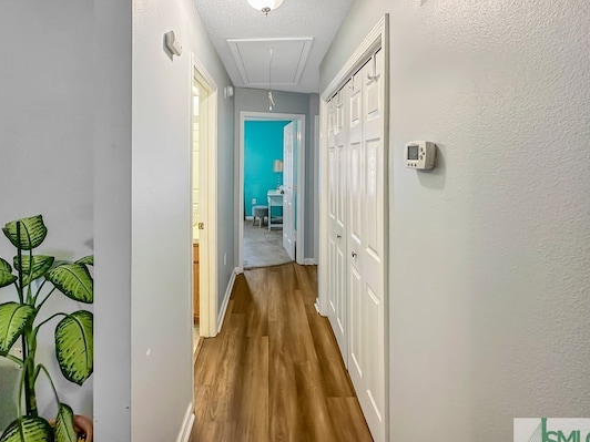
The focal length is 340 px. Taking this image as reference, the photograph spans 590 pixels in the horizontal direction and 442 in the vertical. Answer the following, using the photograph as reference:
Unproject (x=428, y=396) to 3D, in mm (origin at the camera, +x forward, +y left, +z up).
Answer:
(1139, -427, -561)

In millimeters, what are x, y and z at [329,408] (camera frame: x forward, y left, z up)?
(2013, -196, -1073)

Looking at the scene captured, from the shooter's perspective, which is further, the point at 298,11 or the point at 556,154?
the point at 298,11

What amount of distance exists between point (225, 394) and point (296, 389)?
44 centimetres

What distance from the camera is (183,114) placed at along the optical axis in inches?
64.6

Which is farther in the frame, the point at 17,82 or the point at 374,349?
the point at 374,349

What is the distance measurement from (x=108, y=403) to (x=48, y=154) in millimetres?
884

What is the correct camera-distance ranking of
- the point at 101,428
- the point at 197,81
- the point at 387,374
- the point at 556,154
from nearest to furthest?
1. the point at 556,154
2. the point at 101,428
3. the point at 387,374
4. the point at 197,81

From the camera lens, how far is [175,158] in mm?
1547

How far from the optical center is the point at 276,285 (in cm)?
404

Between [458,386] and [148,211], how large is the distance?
1.12m

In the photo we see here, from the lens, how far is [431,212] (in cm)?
108

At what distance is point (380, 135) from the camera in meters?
1.47

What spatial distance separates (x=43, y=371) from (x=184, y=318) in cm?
64

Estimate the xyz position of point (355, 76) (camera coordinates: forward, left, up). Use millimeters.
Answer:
(1976, -356, 861)

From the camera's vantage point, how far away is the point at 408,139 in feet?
4.04

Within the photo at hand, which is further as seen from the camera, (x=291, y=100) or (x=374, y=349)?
(x=291, y=100)

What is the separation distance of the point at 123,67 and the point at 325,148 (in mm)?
2198

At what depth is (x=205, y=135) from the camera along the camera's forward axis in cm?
262

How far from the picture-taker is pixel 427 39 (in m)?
1.05

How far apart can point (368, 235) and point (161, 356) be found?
1.14m

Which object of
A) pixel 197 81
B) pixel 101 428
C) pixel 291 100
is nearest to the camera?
pixel 101 428

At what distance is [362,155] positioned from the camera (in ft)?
6.20
